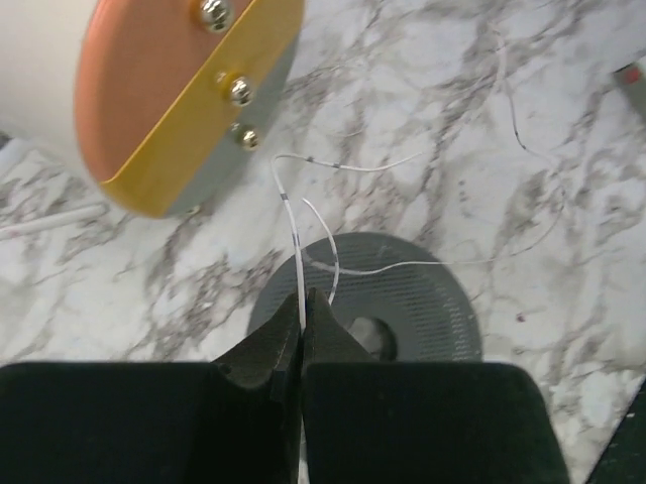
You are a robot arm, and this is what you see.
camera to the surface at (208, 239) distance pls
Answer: 16 in
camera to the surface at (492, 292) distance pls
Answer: 16 in
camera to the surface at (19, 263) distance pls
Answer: 15 in
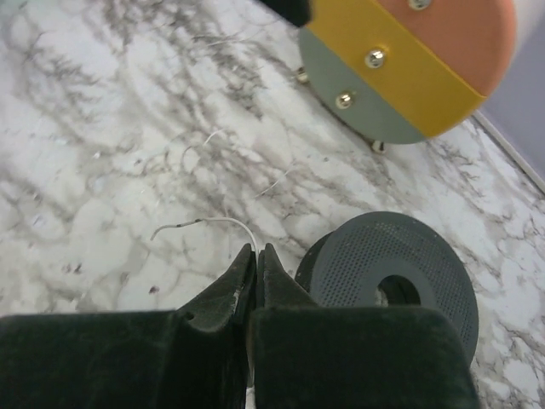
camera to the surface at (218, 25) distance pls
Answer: 20 in
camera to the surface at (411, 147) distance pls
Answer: 20 in
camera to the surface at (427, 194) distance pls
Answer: 19 in
